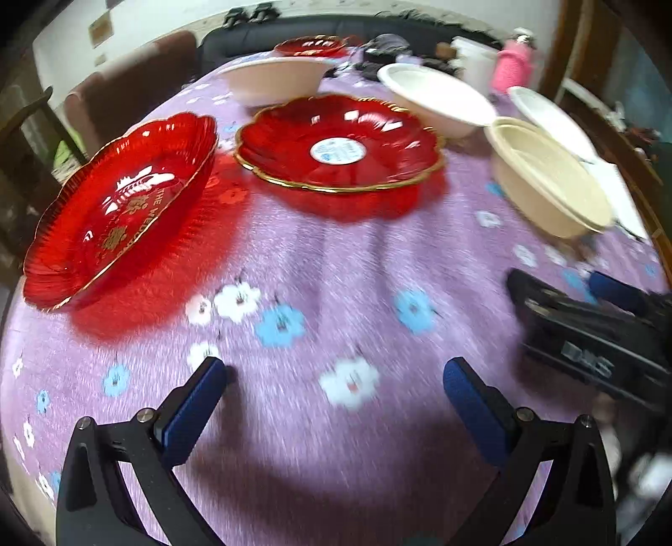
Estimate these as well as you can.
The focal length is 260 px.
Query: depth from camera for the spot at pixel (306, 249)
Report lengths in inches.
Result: 5.8 in
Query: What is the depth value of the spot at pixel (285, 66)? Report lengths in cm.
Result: 17.1 cm
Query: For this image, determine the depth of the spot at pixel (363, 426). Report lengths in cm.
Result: 10.2 cm
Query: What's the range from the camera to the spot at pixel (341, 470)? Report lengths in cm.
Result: 9.2 cm
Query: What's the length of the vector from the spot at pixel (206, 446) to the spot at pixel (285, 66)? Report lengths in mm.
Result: 286 mm
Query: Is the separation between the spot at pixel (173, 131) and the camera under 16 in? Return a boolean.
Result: true
